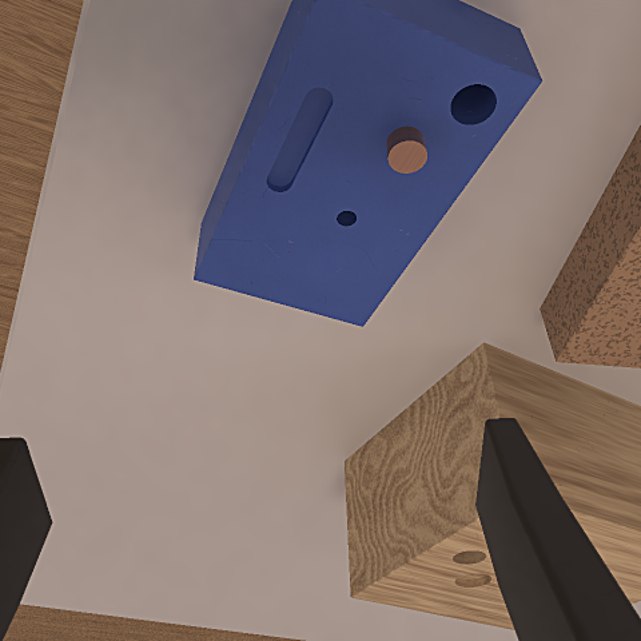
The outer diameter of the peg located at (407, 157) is 0.5 inches.
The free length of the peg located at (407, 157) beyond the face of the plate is 0.3 inches.
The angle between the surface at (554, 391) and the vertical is 0°.
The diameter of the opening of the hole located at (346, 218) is 0.3 inches.
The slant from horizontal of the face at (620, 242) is 90°.
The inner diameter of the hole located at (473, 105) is 0.5 inches.
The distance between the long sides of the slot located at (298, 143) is 0.3 inches.
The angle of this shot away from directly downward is 49°.
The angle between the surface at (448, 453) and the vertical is 0°.
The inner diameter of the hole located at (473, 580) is 0.7 inches.
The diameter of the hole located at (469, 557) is 0.6 inches.
